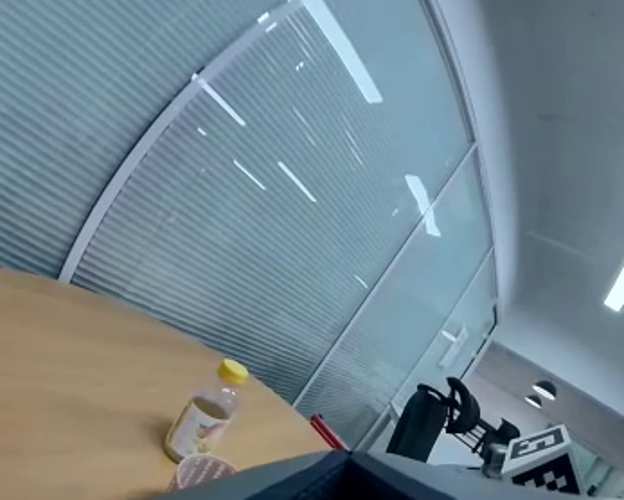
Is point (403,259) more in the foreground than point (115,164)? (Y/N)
N
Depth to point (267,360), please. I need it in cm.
roughly 110 cm
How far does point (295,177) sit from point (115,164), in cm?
roughly 54 cm
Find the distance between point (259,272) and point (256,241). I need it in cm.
roughly 11 cm
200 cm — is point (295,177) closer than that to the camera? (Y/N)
Y
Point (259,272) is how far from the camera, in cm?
roughly 98 cm
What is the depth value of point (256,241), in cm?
roughly 94 cm
